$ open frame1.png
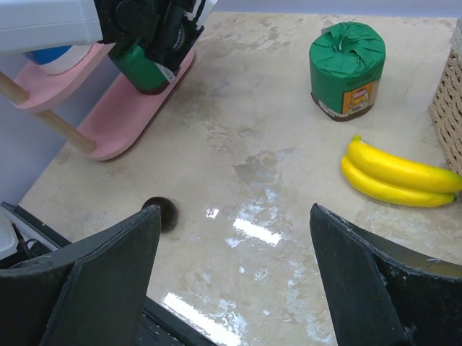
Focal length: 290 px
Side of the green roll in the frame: right.
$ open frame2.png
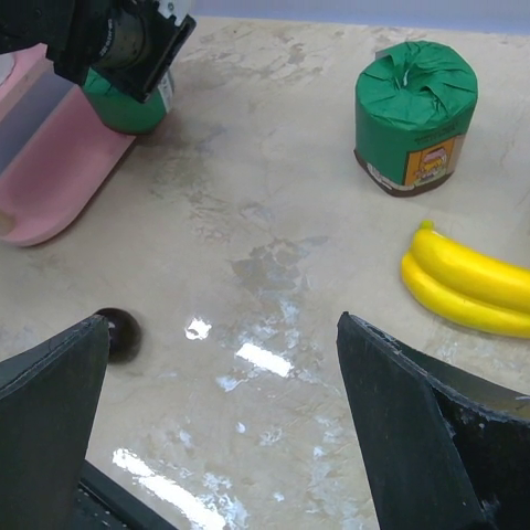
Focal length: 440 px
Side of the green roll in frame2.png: right.
